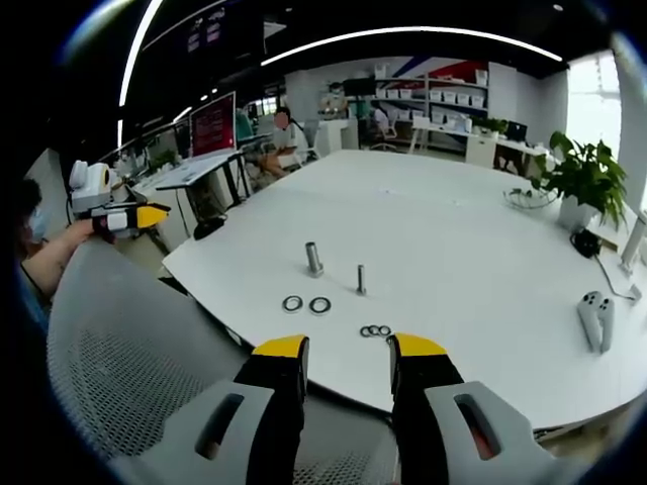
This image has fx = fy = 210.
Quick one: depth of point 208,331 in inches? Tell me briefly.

I'd say 11.9 inches.

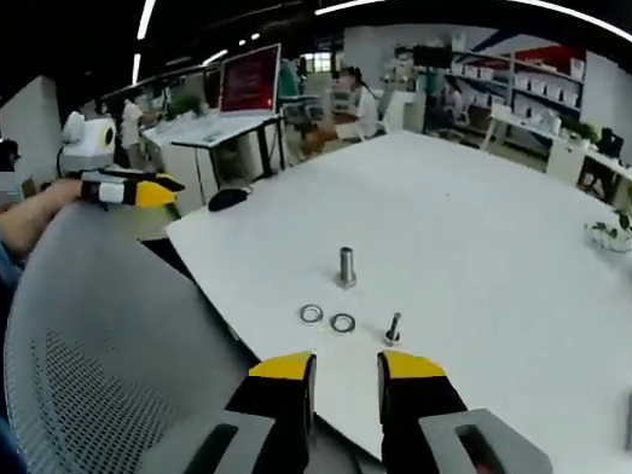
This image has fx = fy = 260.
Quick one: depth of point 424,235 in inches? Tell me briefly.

I'd say 18.8 inches.

